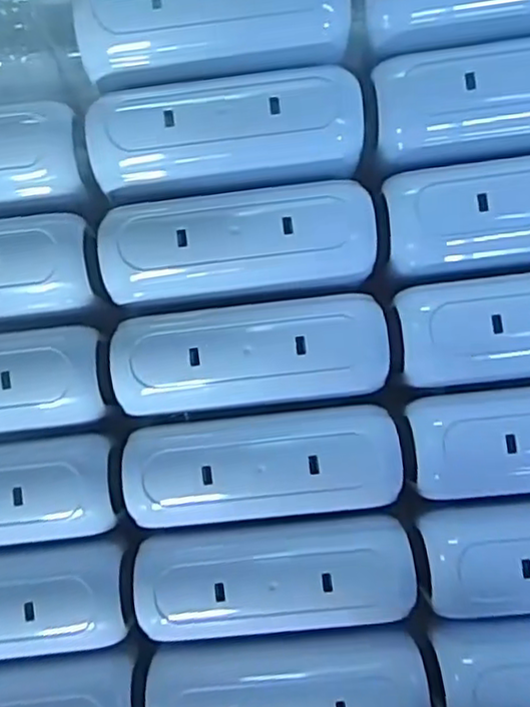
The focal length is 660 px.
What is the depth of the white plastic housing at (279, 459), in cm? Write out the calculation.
Edge pixels: (121, 481), (401, 454)
Actual size: about 7.7 cm
Size in the image = sqrt((401 - 121)^2 + (481 - 454)^2) = 281 px
Distance from the camera = focal length * actual size / size in the image = 660 * 7.7 / 281 = 18.1 cm
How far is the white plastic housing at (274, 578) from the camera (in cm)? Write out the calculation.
Edge pixels: (132, 592), (414, 566)
Actual size: about 7.7 cm
Size in the image = sqrt((414 - 132)^2 + (592 - 566)^2) = 283 px
Distance from the camera = focal length * actual size / size in the image = 660 * 7.7 / 283 = 18.0 cm
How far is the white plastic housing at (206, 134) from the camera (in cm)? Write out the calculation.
Edge pixels: (86, 150), (362, 118)
Actual size: about 7.7 cm
Size in the image = sqrt((362 - 86)^2 + (150 - 118)^2) = 278 px
Distance from the camera = focal length * actual size / size in the image = 660 * 7.7 / 278 = 18.3 cm
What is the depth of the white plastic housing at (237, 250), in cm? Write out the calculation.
Edge pixels: (97, 259), (376, 229)
Actual size: about 7.8 cm
Size in the image = sqrt((376 - 97)^2 + (259 - 229)^2) = 281 px
Distance from the camera = focal length * actual size / size in the image = 660 * 7.8 / 281 = 18.3 cm
